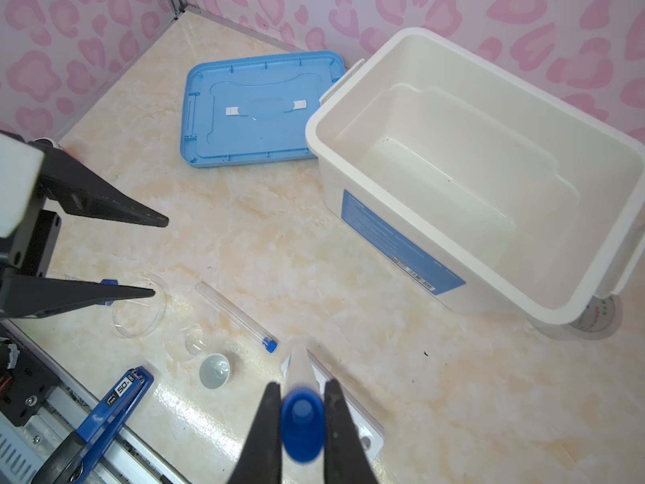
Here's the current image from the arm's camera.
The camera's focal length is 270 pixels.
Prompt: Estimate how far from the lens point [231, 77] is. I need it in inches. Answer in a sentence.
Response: The camera is 22.5 inches from point [231, 77].

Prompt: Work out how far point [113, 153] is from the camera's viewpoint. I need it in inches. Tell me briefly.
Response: 20.1 inches.

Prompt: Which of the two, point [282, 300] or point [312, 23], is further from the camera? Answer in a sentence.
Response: Point [312, 23] is the farther one.

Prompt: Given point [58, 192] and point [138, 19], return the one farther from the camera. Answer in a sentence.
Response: It's point [138, 19].

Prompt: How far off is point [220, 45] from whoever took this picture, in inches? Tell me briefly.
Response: Roughly 24.1 inches.

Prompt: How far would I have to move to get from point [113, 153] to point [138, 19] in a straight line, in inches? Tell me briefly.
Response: About 14.3 inches.

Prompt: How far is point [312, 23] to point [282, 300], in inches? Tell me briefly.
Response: Straight line: 21.3 inches.

